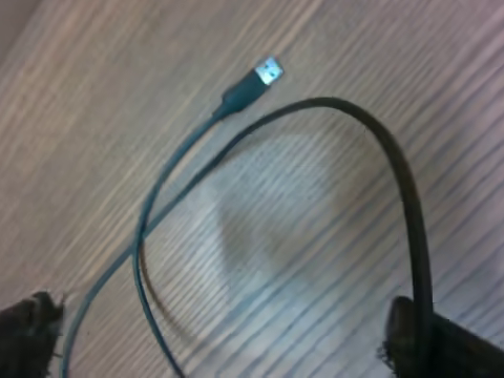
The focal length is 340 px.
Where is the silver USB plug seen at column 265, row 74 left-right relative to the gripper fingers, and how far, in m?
That's 0.022 m to the right.

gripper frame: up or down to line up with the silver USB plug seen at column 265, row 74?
Move up.

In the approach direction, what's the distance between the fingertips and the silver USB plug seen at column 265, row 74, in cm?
Roughly 14.8 cm.

